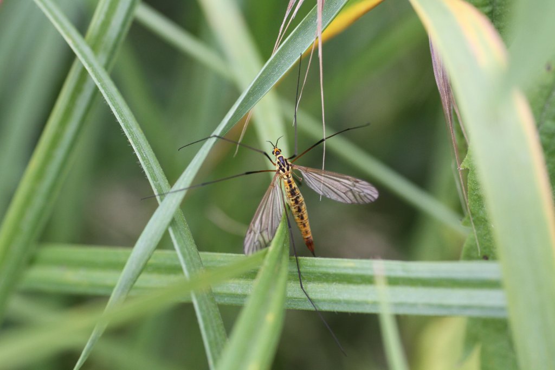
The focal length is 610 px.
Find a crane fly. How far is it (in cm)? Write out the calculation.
Pixel: (295, 201)
Opposite edges: (146, 197), (373, 201)
Span in pixels = √((373 − 146)² + (201 − 197)²) = 227 px
Real span ≈ 4.3 cm
Distance from the camera = focal length × real span / span in pixels = 610 × 4.3 / 227 = 11.6 cm
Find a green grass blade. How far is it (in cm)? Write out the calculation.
Pixel: (317, 274)
Opposite edges: (30, 268), (503, 294)
Span in pixels = √((503 − 30)² + (294 − 268)²) = 474 px
Real span ≈ 6.5 cm
Distance from the camera = focal length × real span / span in pixels = 610 × 6.5 / 474 = 8.4 cm
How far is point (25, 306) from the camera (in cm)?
13.6
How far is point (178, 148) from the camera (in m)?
0.160
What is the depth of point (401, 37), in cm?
14.4
